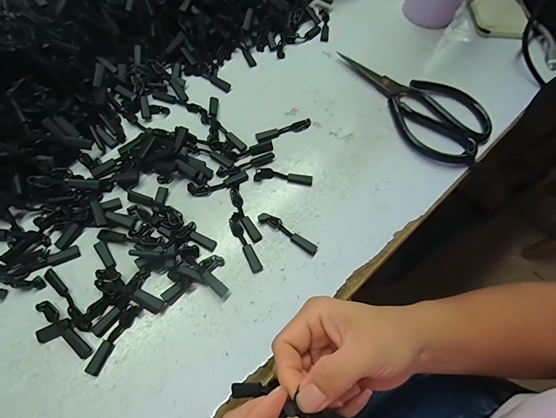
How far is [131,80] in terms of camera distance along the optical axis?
1.118 feet

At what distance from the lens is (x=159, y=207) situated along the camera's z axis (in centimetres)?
29.2

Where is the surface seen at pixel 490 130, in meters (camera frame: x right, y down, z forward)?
(0.221, -0.081, 0.359)

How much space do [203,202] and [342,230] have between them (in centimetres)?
12.7

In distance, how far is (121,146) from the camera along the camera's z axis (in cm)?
31.6

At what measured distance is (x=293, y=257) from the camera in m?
0.289

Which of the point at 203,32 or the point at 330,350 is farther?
the point at 203,32

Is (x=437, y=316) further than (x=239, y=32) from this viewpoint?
No

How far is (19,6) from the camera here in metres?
0.266

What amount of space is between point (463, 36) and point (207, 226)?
39.9 centimetres

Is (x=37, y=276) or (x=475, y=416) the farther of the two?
(x=475, y=416)

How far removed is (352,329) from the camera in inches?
8.22

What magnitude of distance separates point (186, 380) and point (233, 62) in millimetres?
322

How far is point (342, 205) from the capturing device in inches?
12.24

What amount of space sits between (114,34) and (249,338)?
316mm

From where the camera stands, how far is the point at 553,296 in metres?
0.291

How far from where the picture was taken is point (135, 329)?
0.251 meters

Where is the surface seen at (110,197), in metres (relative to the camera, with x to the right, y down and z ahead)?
(-0.150, -0.010, 0.297)

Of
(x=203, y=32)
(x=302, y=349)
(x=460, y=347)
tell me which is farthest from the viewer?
(x=203, y=32)

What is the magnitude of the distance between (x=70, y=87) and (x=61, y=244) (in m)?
0.141

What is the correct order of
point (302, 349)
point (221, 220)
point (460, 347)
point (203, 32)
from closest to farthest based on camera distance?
point (302, 349), point (460, 347), point (221, 220), point (203, 32)

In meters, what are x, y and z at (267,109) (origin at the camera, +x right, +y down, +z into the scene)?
(-0.011, -0.104, 0.356)

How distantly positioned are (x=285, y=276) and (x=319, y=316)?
66 millimetres
